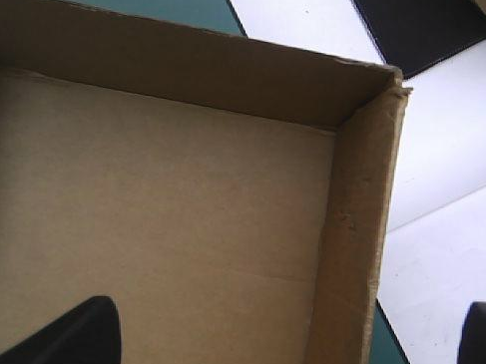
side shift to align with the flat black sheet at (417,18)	0.119 m right
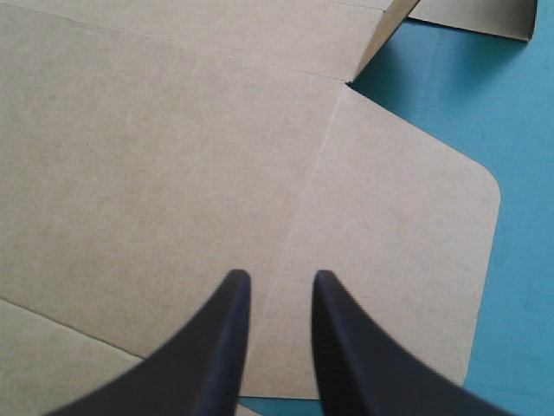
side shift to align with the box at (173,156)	0.066 m left
